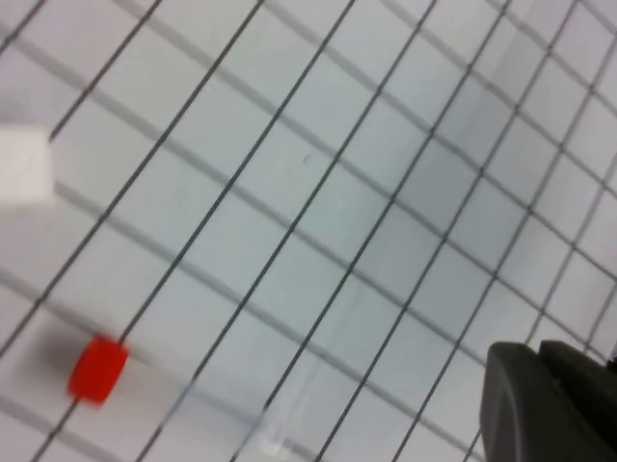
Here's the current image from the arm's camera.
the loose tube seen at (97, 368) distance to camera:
28.0 cm
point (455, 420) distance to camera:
34.8 cm
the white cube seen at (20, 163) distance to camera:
26.2 cm
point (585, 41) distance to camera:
41.6 cm
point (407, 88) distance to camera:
36.5 cm
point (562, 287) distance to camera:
38.3 cm
